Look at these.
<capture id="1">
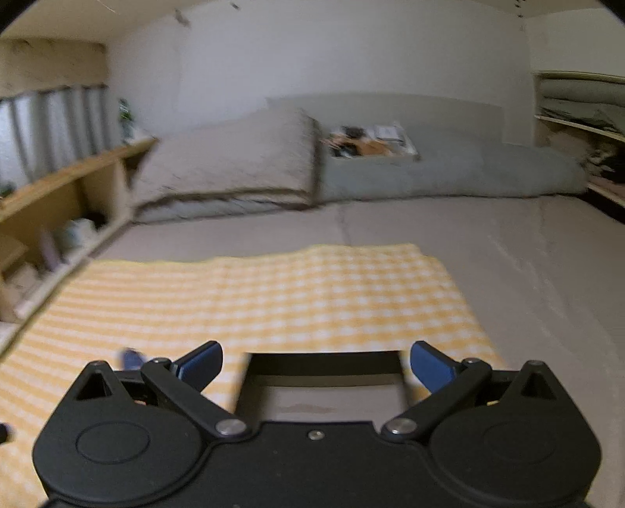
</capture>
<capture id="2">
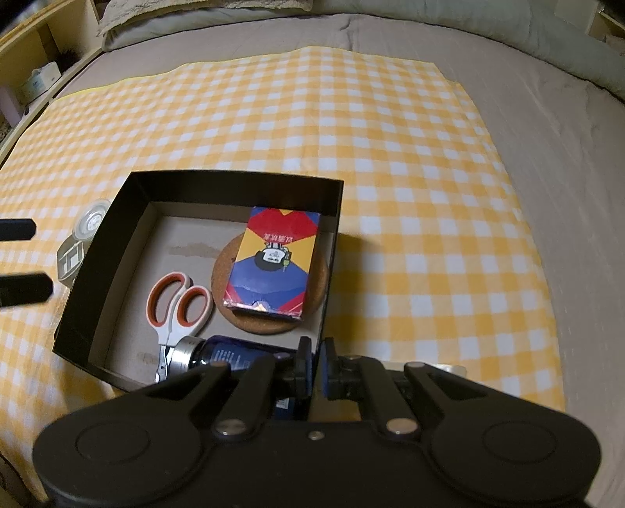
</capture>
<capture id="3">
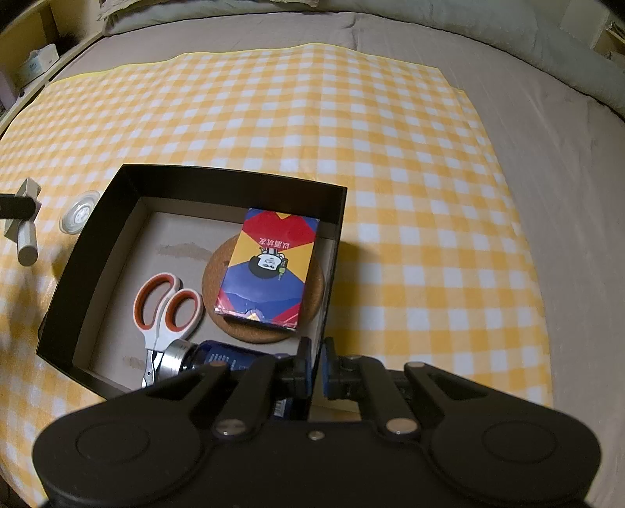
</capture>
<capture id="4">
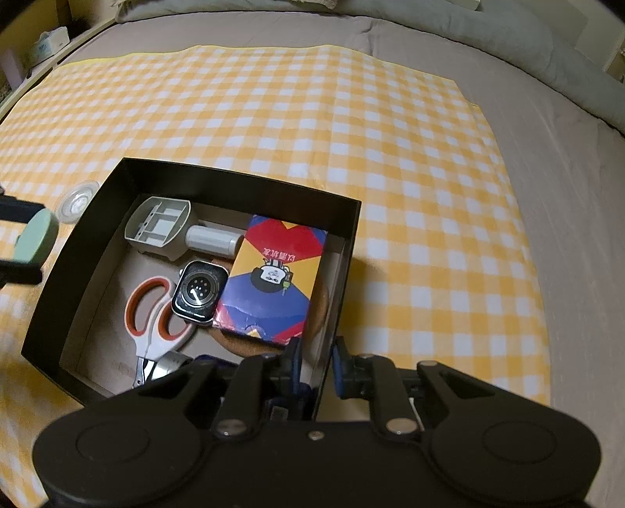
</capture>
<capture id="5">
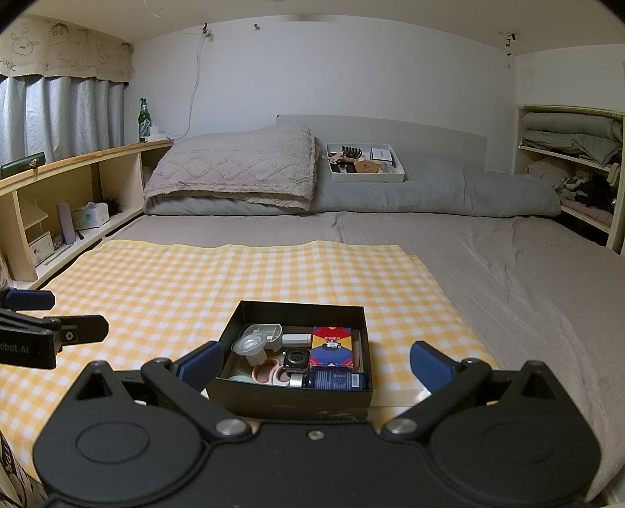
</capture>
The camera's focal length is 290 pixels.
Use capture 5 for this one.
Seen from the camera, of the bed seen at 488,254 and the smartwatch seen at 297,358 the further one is the bed.
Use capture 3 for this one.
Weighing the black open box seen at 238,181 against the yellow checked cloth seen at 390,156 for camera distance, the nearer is the black open box.
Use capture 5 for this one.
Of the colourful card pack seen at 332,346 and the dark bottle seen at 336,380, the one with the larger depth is the colourful card pack.
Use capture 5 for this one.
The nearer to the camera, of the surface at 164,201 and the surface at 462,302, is the surface at 462,302.
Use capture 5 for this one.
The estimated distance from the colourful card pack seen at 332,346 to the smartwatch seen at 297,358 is two inches.
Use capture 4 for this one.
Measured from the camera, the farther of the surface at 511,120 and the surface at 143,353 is the surface at 511,120.
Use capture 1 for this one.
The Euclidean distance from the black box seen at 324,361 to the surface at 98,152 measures fifty-nine inches.
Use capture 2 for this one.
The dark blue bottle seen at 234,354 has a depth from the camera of six inches.
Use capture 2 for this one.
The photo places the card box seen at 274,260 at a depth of nine inches.
